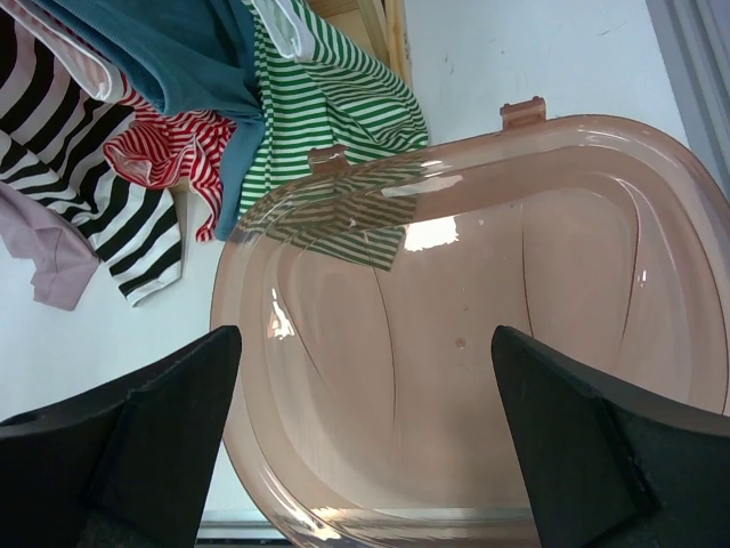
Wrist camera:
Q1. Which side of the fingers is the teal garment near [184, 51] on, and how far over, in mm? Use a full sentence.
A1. The left/right gap between the gripper fingers and the teal garment near [184, 51] measures 154 millimetres left.

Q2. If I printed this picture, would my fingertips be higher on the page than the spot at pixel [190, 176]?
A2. No.

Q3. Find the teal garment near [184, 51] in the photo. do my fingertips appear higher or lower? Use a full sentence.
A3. In the photo, the fingertips appear lower than the teal garment near [184, 51].

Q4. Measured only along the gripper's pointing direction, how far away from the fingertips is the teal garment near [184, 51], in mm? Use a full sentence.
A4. The fingertips would come level with the teal garment near [184, 51] after a forward move of 308 millimetres.

